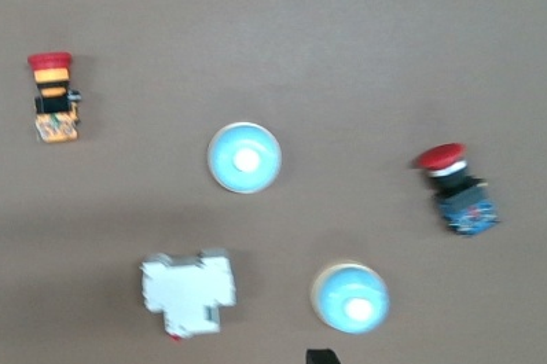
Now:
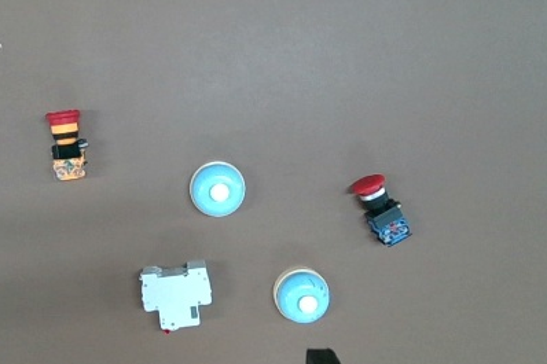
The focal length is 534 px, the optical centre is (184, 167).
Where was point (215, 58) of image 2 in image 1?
out of view
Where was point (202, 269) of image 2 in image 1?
[222, 260]
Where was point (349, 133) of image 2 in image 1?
[417, 89]
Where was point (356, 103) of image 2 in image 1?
[427, 50]
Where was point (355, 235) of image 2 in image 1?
[422, 222]
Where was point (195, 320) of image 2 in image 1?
[211, 324]
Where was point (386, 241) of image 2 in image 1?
[463, 230]
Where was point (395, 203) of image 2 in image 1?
[475, 182]
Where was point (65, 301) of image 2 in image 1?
[50, 295]
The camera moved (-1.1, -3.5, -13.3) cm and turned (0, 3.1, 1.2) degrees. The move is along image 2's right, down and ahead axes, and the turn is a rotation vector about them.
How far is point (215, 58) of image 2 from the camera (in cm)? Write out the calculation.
Match in image 1: out of view, so can't triangulate
Depth ≈ 61.2 cm
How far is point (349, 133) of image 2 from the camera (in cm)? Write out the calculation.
Match in image 1: (417, 89)
Lens distortion: small
With the camera's turn undone = (417, 89) rotated by (0, -3.1, -1.2) degrees = (382, 86)
Disparity in y = 86 − 133 = -47 px
Pixels from centre = 86 − 167 = -81 px
Depth = (focal length × move down − pixels from centre × move ahead) / disparity = (534 × (-3.5) − (-81) × (-13.3)) / (-47) = (-1869 − 1077.3) / (-47) = -2946.3 / (-47) = 62.7 cm
